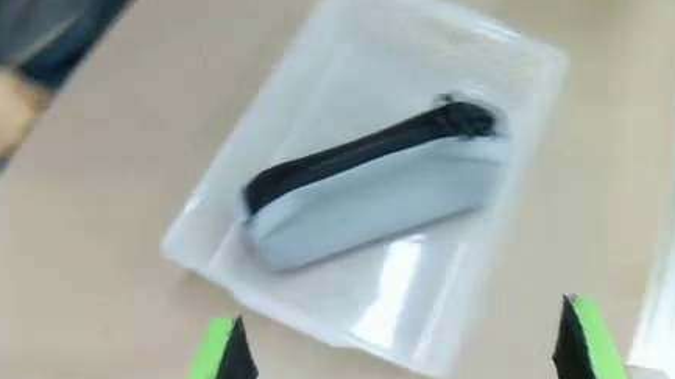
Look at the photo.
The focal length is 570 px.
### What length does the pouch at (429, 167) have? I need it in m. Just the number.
0.21

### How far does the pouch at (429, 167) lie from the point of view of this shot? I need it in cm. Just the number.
41

